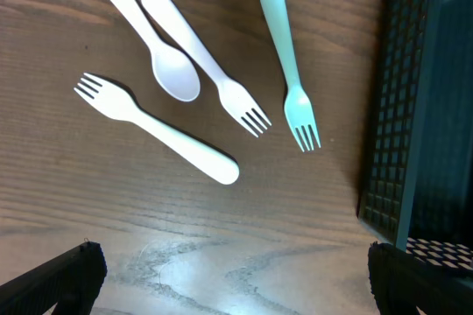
Query: Suppose the gripper grabbed at its current spot and missed the teal fork at <298, 109>; from the camera's view, was the miss to the right or left of the teal fork at <298, 109>?
Result: left
Query: Hit the white fork at <105, 96> sideways toward the nearest side edge of the frame. Which way is that, right or left?
Result: left
Query: Seen from the camera, does reaching the white fork at <105, 96> from its left put the hand between the teal fork at <298, 109> and the white fork at <105, 96>?
Result: no
